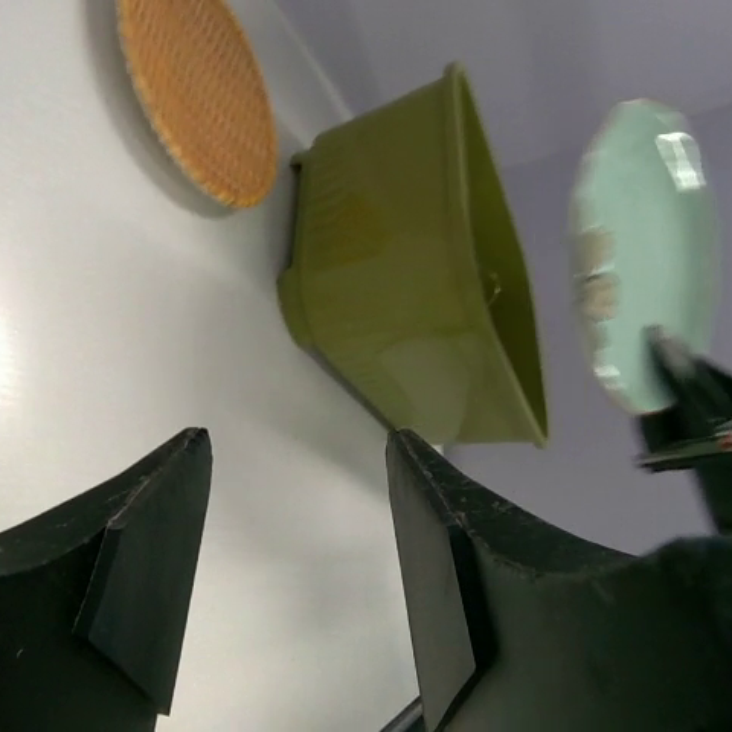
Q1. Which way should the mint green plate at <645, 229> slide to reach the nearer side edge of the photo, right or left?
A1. Right

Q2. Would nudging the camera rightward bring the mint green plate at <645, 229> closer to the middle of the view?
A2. Yes

